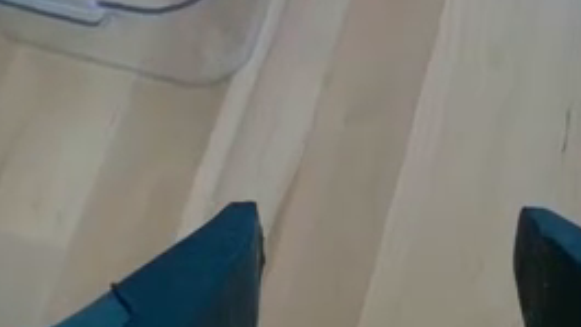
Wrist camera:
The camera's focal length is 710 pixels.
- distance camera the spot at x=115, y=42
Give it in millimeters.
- 383 mm.
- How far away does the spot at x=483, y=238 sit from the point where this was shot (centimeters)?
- 34.1 cm.
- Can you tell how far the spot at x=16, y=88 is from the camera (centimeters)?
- 38.1 cm.
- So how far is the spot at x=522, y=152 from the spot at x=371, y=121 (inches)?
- 3.0 in.
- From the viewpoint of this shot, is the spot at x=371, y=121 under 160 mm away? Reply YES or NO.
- NO.
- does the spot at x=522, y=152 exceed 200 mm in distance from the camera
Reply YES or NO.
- YES.
